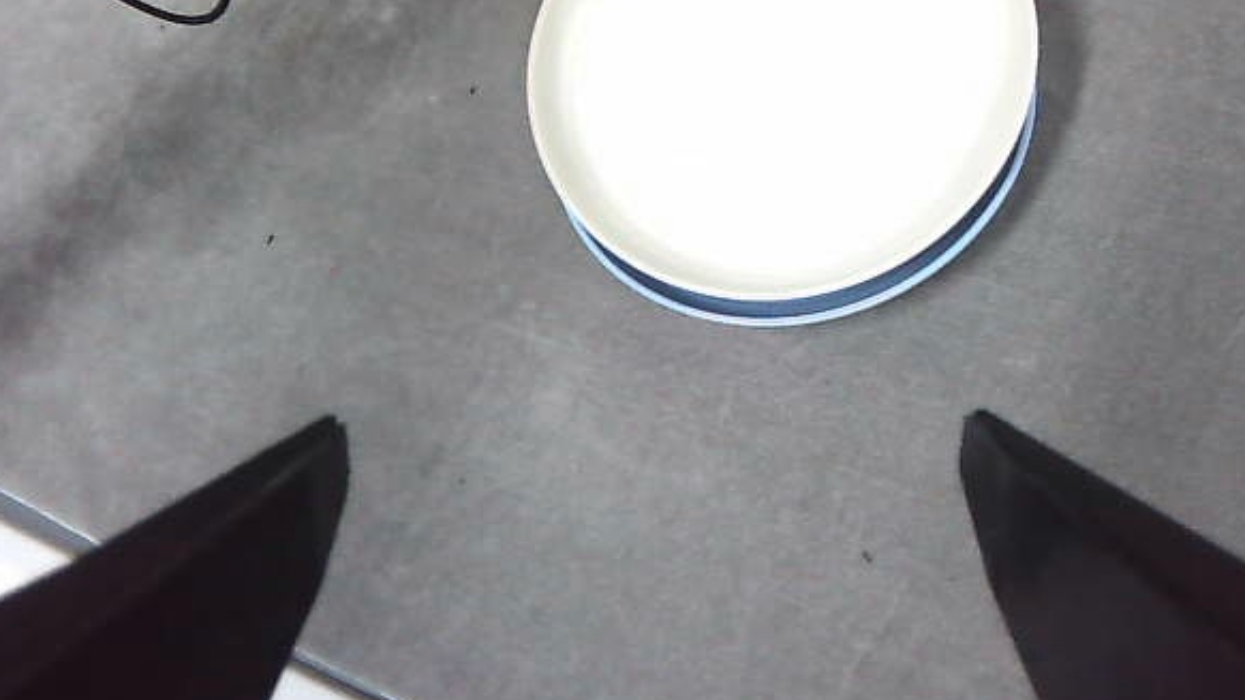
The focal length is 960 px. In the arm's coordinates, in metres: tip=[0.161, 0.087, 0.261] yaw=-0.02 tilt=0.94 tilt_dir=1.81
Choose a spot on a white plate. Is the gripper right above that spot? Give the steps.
White plate: at (781, 78)
Where the gripper would land: (889, 650)
Gap right in the image ~ -0.016 m
Gap up in the image ~ 0.218 m
Image right, in the arm's axes = (cos(yaw), sin(yaw)) = (cos(-0.02), sin(-0.02)) = (1.000, -0.020)
Image up, in the arm's axes = (-sin(yaw), cos(yaw)) = (0.020, 1.000)
Move = gap right * image right + gap up * image up = -0.016 * (1.000, -0.020) + 0.218 * (0.020, 1.000) = (-0.012, 0.218) m
Goal = tip + move = (0.161, 0.087) + (-0.012, 0.218) = (0.149, 0.305) m
Distance to move = sqrt((-0.012)**2 + 0.218**2) = 0.218 m
Lined up (within 0.02 m)? 0.218 >= 0.02, so no
